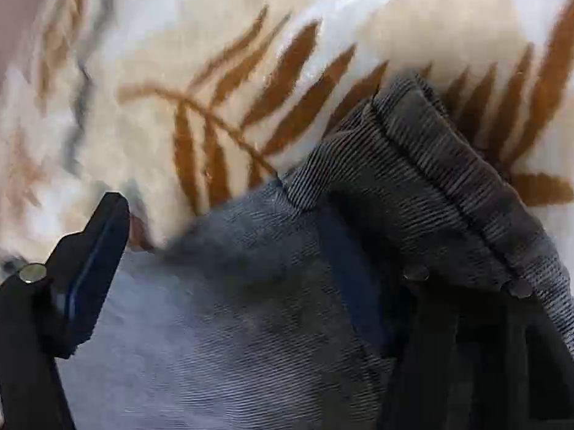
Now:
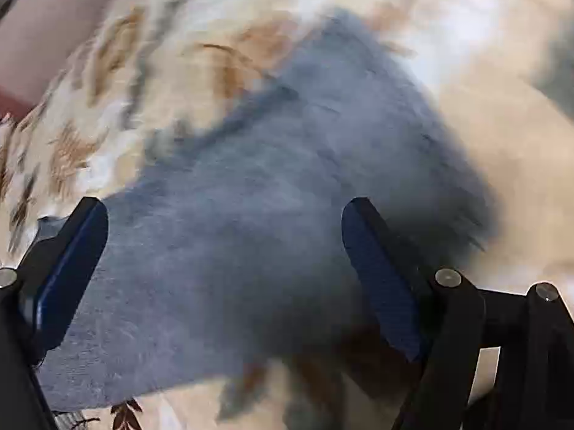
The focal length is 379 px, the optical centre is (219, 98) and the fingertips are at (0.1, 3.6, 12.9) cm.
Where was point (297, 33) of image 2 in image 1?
[312, 58]
